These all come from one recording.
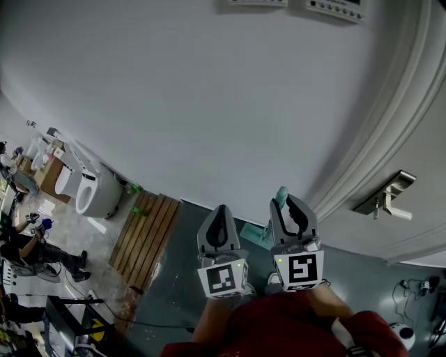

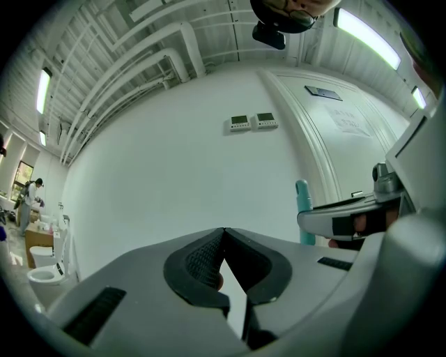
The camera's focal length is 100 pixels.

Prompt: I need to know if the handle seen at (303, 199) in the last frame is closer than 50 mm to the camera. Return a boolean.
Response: False

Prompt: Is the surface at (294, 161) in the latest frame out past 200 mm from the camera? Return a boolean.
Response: True

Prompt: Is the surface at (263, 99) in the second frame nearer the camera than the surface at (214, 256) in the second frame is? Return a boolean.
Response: False

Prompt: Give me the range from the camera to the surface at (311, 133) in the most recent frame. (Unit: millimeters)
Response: From where the picture was taken, the surface at (311, 133) in the most recent frame is about 333 mm away.

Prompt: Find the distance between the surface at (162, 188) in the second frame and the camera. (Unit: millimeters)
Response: Measured from the camera, the surface at (162, 188) in the second frame is 381 mm away.

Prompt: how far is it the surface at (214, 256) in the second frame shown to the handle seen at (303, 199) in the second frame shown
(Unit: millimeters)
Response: Measured in 3D, the distance from the surface at (214, 256) in the second frame shown to the handle seen at (303, 199) in the second frame shown is 136 mm.

